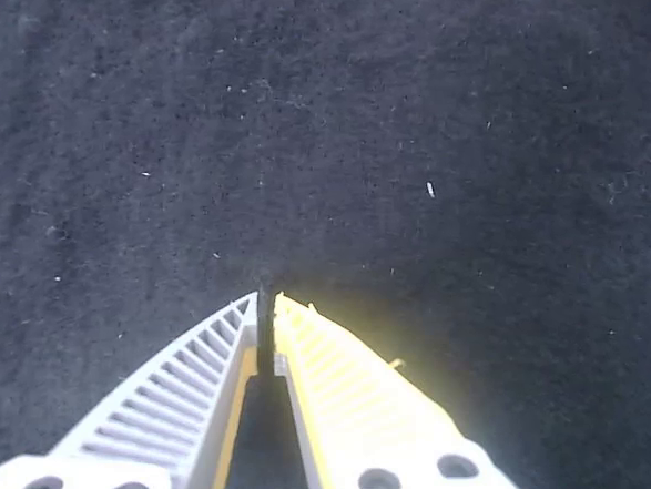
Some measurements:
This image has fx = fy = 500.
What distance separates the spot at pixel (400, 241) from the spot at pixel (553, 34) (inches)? 2.8
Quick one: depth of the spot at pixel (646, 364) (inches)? 5.4
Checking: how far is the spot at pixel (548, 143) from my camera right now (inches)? 5.4
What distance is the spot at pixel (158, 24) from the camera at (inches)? 5.3
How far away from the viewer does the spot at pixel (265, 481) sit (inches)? 5.2
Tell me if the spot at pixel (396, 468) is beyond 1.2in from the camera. yes
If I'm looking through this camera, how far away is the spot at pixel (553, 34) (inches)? 5.6
